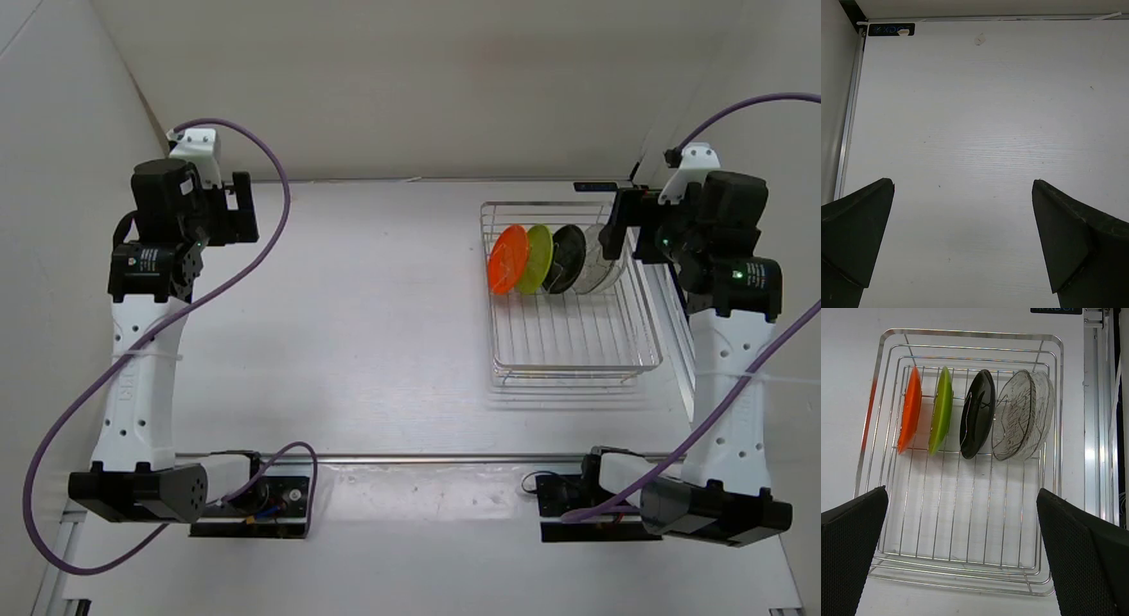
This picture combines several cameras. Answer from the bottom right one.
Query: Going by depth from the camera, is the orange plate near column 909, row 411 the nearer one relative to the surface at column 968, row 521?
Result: yes
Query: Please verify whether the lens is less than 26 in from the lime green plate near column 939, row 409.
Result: yes
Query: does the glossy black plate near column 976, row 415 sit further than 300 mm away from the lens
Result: yes
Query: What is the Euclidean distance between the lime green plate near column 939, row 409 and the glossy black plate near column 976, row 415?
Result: 6.7 cm
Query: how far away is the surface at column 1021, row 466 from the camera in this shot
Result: 48.2 cm
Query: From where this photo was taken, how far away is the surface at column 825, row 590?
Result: 8.6 cm
